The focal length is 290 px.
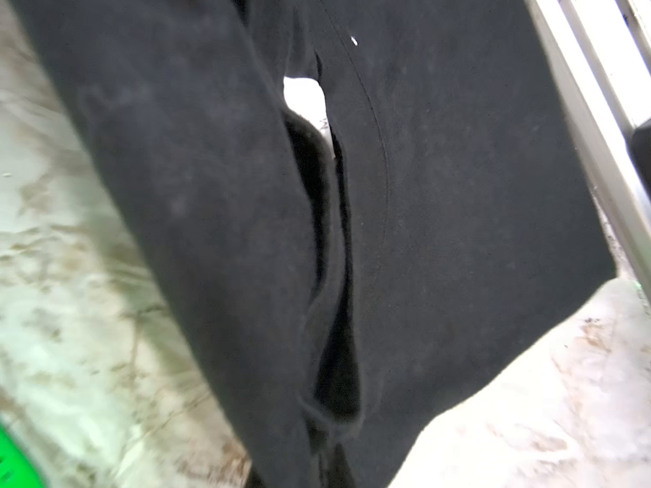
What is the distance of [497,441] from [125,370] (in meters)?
0.212

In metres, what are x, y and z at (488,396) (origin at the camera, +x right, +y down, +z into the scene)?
(0.093, 0.082, 0.172)

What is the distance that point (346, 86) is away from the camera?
0.463 feet

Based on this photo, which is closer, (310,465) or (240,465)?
(310,465)

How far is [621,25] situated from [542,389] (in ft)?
0.663

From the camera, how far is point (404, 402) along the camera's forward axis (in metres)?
0.159

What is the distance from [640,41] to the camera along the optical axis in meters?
0.183

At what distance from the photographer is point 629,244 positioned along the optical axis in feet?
0.603

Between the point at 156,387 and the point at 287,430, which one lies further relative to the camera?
the point at 156,387

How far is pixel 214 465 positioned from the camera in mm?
150

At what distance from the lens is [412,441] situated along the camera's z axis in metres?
0.164

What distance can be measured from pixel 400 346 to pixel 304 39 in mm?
148

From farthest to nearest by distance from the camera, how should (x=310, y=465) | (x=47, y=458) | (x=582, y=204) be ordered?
(x=582, y=204) → (x=47, y=458) → (x=310, y=465)

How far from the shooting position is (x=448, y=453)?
0.553 ft

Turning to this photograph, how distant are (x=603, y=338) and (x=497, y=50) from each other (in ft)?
0.548

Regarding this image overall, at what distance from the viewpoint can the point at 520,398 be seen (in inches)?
6.87

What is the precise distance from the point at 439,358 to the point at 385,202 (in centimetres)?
8.5

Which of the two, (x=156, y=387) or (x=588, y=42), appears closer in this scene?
(x=156, y=387)

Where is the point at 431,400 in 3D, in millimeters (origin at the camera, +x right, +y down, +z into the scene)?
(58, 82, 164)

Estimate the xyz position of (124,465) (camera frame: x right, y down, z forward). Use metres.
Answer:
(-0.107, 0.111, 0.144)

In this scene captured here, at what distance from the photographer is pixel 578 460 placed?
0.180 meters

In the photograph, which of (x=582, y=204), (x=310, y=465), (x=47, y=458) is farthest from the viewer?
(x=582, y=204)
